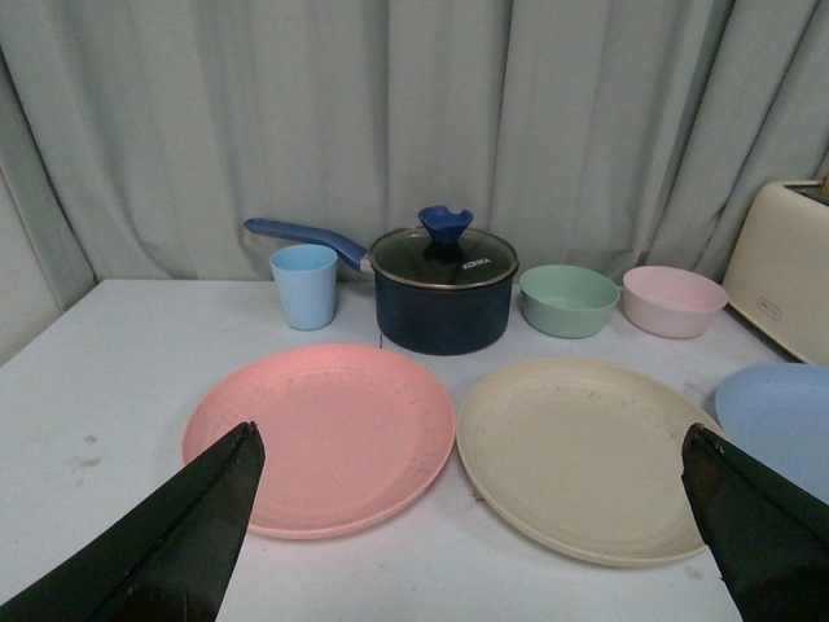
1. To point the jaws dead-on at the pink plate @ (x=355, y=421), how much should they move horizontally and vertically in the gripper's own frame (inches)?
To center the pink plate @ (x=355, y=421) on the tool axis, the gripper moves 2.5 in to the left and 10.1 in down.
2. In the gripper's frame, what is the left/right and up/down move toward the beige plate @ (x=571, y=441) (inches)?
Move 5.1 in to the right and 9.9 in down.
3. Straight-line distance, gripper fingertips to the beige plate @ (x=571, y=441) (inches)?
It's 15.2 in.
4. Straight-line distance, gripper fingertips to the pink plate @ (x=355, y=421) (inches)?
It's 15.6 in.
